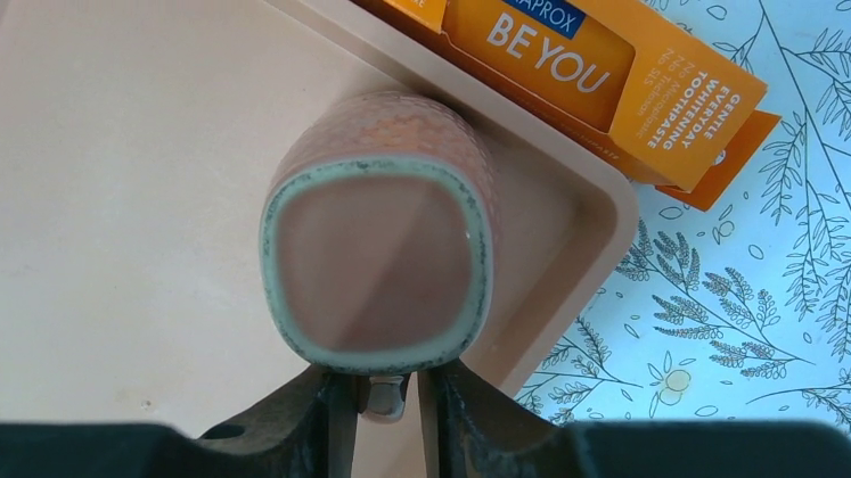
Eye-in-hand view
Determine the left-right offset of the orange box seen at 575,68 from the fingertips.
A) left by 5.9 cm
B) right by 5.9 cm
B
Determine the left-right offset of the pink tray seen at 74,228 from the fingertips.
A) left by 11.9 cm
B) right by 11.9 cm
A
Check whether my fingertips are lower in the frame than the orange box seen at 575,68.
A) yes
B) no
A
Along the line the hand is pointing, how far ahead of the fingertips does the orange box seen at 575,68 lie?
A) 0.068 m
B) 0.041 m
A
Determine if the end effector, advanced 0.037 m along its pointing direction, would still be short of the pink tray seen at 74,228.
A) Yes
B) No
A
